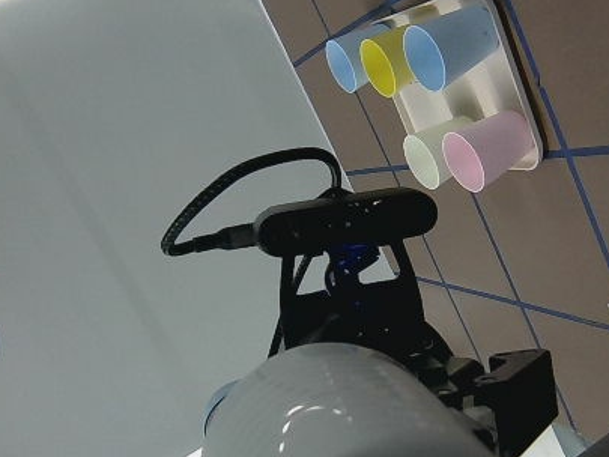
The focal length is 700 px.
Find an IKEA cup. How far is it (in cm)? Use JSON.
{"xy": [480, 149], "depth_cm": 77.0}
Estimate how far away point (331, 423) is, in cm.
17.2
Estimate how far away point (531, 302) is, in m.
1.030
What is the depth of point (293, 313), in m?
0.330
